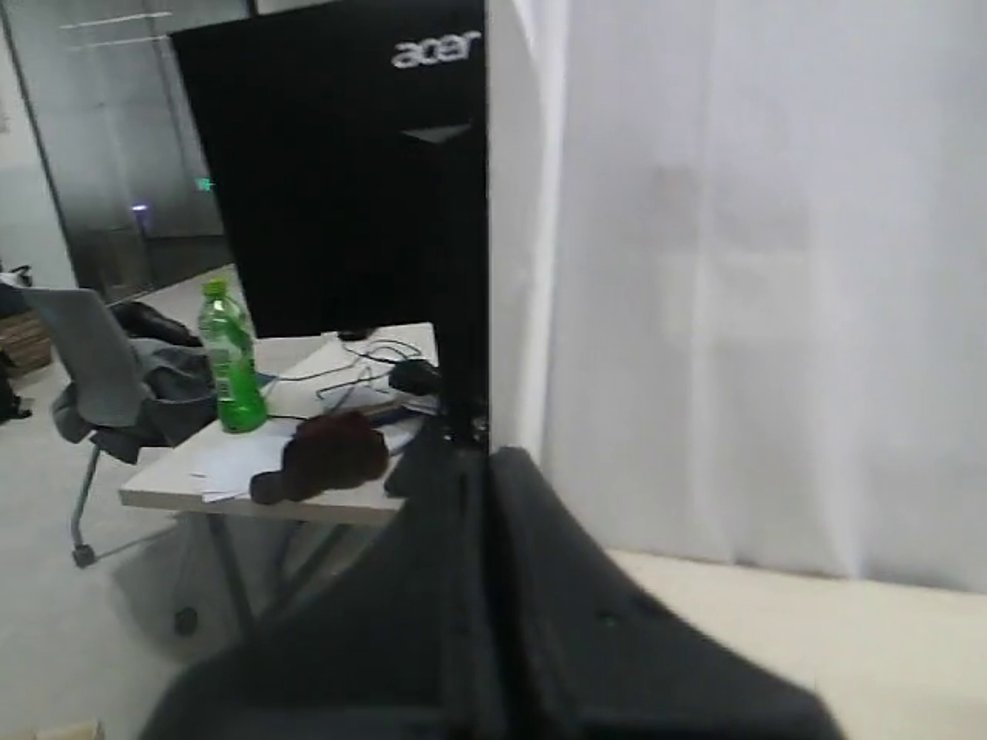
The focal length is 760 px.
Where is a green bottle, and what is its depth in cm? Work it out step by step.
Pixel: (233, 363)
Endpoints: (213, 278), (247, 431)
Size in the image = sqrt((247 - 213)**2 + (431 - 278)**2) = 157 px
True size ~ 23.1 cm
Depth = focal length * true size / size in the image = 760 * 23.1 / 157 = 111.8 cm
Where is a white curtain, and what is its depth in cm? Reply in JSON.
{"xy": [741, 278], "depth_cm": 59.8}
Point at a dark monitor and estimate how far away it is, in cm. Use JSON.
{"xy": [341, 171], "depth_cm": 90.3}
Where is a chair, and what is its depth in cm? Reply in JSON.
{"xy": [93, 393], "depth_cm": 196.0}
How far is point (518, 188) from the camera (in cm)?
61.7
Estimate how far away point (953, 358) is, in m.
0.582
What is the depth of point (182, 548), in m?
2.308
